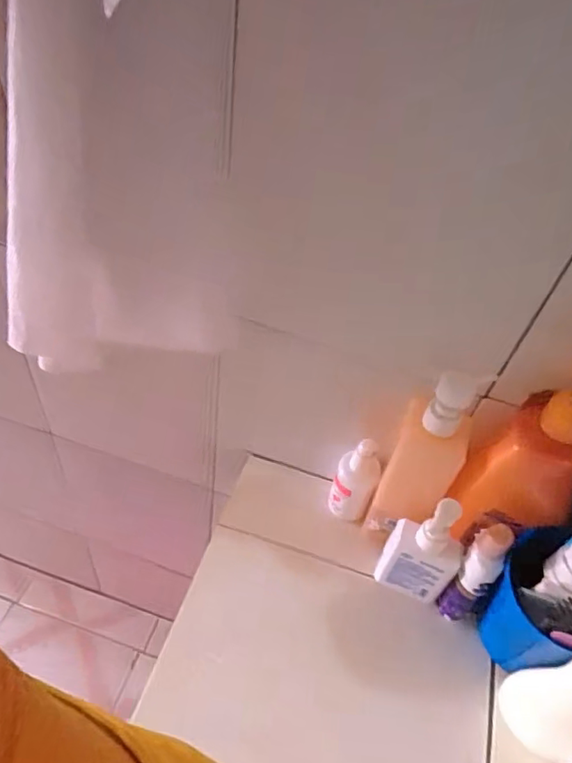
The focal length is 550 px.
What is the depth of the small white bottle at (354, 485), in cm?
58.7
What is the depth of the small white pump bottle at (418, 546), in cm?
51.4
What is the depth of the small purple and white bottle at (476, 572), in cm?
49.9
